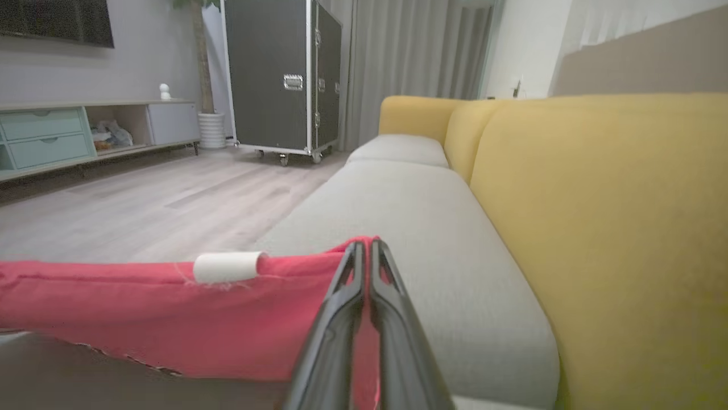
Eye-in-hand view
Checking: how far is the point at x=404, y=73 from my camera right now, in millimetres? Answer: ~3051 millimetres.
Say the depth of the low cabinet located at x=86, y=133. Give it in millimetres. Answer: ~1683 millimetres.
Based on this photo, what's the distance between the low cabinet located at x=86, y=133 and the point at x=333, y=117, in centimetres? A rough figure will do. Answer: ~195 centimetres.
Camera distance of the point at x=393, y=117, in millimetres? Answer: ~2447 millimetres.
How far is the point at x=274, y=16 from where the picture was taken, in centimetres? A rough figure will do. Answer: ~204 centimetres.
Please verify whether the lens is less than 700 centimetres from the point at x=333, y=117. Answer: Yes.
